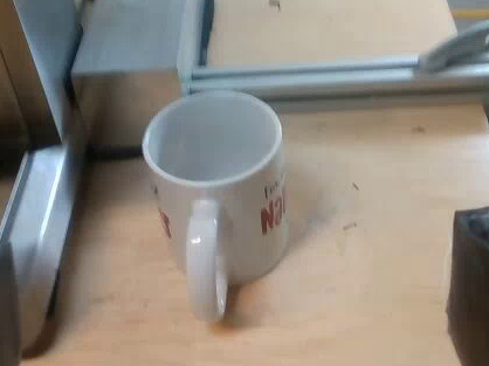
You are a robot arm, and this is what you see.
[request] Can you tell how far the white mug is from the camera? A rough figure will do.
[reply] around 18 in
[request] How wide is the white mug, so I know how far to open the claw? A rough figure will do.
[reply] around 3 in
[request] The white mug — how long is it? A rough figure will do.
[reply] around 5 in
